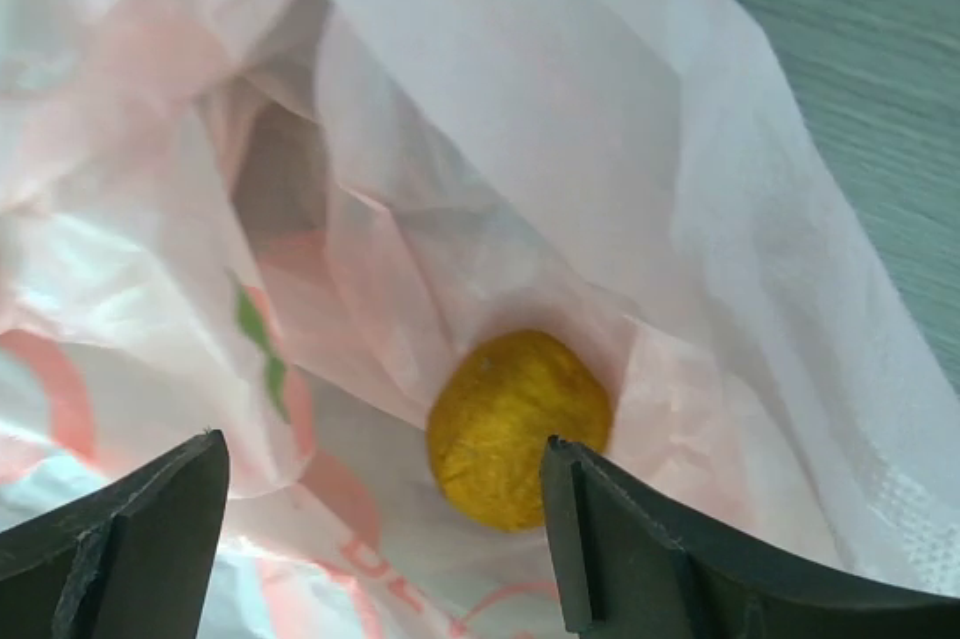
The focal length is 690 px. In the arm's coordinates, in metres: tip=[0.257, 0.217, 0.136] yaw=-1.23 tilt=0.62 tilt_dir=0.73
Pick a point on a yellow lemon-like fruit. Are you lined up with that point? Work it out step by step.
Yellow lemon-like fruit: at (524, 389)
Spot straight below the gripper: (460, 345)
Offset right in the picture: about 0.024 m
Offset up in the picture: about -0.006 m
Picture right, in the arm's axes = (cos(yaw), sin(yaw)) = (cos(-1.23), sin(-1.23)) = (0.334, -0.942)
Picture up, in the arm's axes = (-sin(yaw), cos(yaw)) = (0.942, 0.334)
Move = offset right * picture right + offset up * picture up = 0.024 * (0.334, -0.942) + (-0.006) * (0.942, 0.334) = (0.002, -0.025) m
New position = tip + move = (0.257, 0.217) + (0.002, -0.025) = (0.259, 0.192) m
Distance to move = sqrt(0.002^2 + (-0.025)^2) = 0.025 m
Lined up (within 0.02 m)? 0.025 >= 0.02, so no
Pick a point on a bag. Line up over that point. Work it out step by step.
Bag: at (159, 196)
Spot straight below the gripper: (460, 345)
Offset right in the picture: about -0.057 m
Offset up in the picture: about 0.052 m
Picture right, in the arm's axes = (cos(yaw), sin(yaw)) = (cos(-1.23), sin(-1.23)) = (0.334, -0.942)
Picture up, in the arm's axes = (-sin(yaw), cos(yaw)) = (0.942, 0.334)
Move = offset right * picture right + offset up * picture up = -0.057 * (0.334, -0.942) + 0.052 * (0.942, 0.334) = (0.030, 0.071) m
New position = tip + move = (0.257, 0.217) + (0.030, 0.071) = (0.287, 0.288) m
Distance to move = sqrt(0.030^2 + 0.071^2) = 0.077 m
Lined up to begin with (within 0.02 m)? 0.077 >= 0.02, so no
